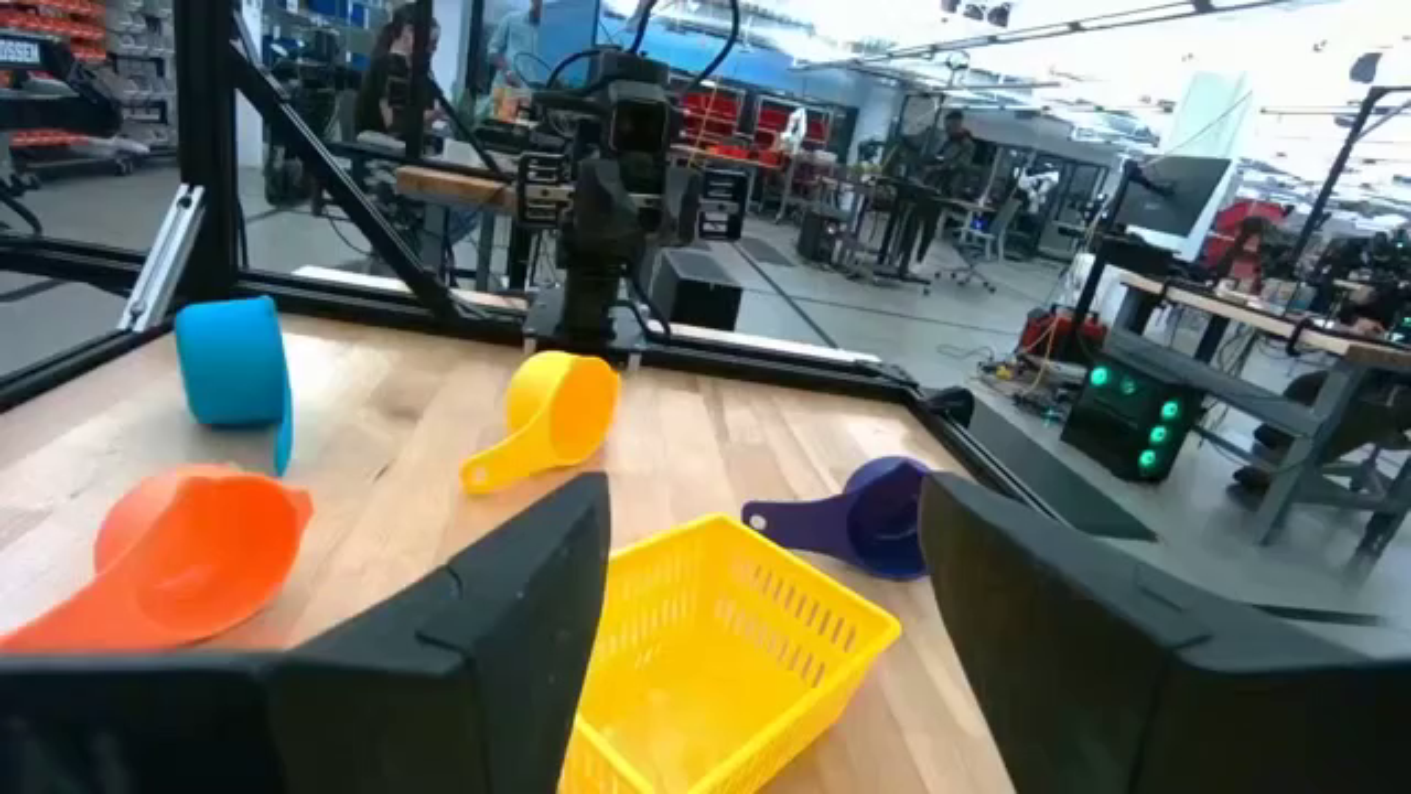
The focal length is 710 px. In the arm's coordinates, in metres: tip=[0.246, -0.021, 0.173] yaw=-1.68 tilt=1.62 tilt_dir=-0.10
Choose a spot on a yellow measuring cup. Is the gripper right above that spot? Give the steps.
Yellow measuring cup: at (565, 384)
Going straight down, the gripper lands: below the image
Gap right in the image ≈ -0.087 m
Gap up in the image ≈ 0.374 m
Image right, in the arm's axes = (cos(yaw), sin(yaw)) = (cos(-1.68), sin(-1.68)) = (-0.109, -0.994)
Image up, in the arm's axes = (-sin(yaw), cos(yaw)) = (0.994, -0.109)
Move = gap right × image right + gap up × image up = -0.087 × (-0.109, -0.994) + 0.374 × (0.994, -0.109) = (0.381, 0.046) m
Target = tip + move = (0.246, -0.021) + (0.381, 0.046) = (0.627, 0.025) m
Distance to move = √(0.381² + 0.046²) = 0.384 m
Lined up (within 0.02 m)? 0.384 ≥ 0.02, so no
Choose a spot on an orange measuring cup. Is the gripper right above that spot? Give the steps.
Orange measuring cup: at (203, 528)
Going straight down, the gripper lands: below the image
Gap right in the image ≈ -0.204 m
Gap up in the image ≈ 0.174 m
Image right, in the arm's axes = (cos(yaw), sin(yaw)) = (cos(-1.68), sin(-1.68)) = (-0.109, -0.994)
Image up, in the arm's axes = (-sin(yaw), cos(yaw)) = (0.994, -0.109)
Move = gap right × image right + gap up × image up = -0.204 × (-0.109, -0.994) + 0.174 × (0.994, -0.109) = (0.195, 0.184) m
Target = tip + move = (0.246, -0.021) + (0.195, 0.184) = (0.441, 0.163) m
Distance to move = √(0.195² + 0.184²) = 0.268 m
Lined up (within 0.02 m)? 0.268 ≥ 0.02, so no
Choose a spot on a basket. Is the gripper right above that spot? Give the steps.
Basket: at (737, 647)
Going straight down, the gripper lands: below the image
Gap right in the image ≈ 0.041 m
Gap up in the image ≈ 0.212 m
Image right, in the arm's axes = (cos(yaw), sin(yaw)) = (cos(-1.68), sin(-1.68)) = (-0.109, -0.994)
Image up, in the arm's axes = (-sin(yaw), cos(yaw)) = (0.994, -0.109)
Move = gap right × image right + gap up × image up = 0.041 × (-0.109, -0.994) + 0.212 × (0.994, -0.109) = (0.206, -0.064) m
Target = tip + move = (0.246, -0.021) + (0.206, -0.064) = (0.452, -0.085) m
Distance to move = √(0.206² + (-0.064)²) = 0.216 m
Lined up (within 0.02 m)? 0.216 ≥ 0.02, so no
